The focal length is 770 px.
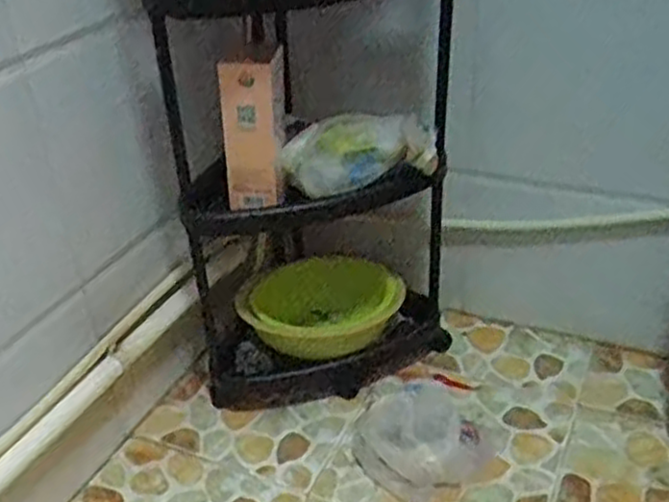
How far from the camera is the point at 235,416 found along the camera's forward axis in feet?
3.78

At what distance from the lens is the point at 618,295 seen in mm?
1089

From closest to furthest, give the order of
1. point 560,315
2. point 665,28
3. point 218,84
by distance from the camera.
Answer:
point 665,28, point 218,84, point 560,315

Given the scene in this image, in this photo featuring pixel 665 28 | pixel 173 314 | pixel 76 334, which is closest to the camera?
pixel 665 28

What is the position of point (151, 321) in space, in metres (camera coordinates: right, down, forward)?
(-0.251, 0.097, 1.054)

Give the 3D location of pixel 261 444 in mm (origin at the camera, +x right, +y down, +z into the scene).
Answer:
(-105, 279, 1110)

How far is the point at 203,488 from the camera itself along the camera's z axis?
105.7 centimetres

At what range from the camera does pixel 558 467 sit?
102.5cm

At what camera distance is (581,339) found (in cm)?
118.1

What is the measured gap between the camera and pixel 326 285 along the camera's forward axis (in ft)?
3.80

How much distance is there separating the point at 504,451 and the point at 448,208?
36.0 centimetres

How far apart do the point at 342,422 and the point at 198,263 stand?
33.4 cm

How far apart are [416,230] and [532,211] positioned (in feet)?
0.61

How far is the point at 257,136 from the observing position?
0.93m

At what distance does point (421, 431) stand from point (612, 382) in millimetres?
308

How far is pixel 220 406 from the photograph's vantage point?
1.18 meters

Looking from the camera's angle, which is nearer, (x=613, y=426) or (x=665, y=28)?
(x=665, y=28)

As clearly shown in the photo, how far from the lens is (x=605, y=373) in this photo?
1.14 m

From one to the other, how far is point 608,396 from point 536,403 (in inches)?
3.89

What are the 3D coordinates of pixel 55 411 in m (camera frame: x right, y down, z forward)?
(-0.363, 0.208, 0.996)

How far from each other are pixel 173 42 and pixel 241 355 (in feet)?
1.62

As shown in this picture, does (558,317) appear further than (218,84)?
Yes

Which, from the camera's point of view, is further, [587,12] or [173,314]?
[173,314]
